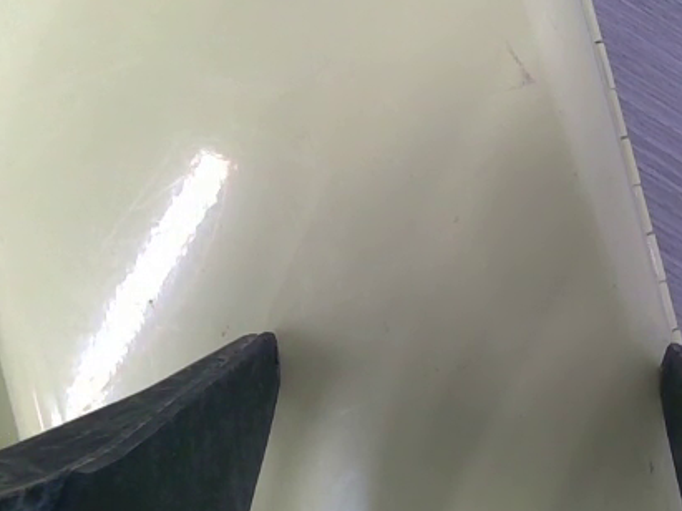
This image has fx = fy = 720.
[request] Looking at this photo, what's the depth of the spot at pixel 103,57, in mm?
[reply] 161
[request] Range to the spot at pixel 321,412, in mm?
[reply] 150
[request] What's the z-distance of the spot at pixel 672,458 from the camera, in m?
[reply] 0.132
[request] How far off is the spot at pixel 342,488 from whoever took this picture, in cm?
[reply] 14.8
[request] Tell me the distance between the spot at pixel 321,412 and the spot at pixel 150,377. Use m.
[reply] 0.037
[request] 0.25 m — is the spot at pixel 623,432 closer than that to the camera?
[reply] yes
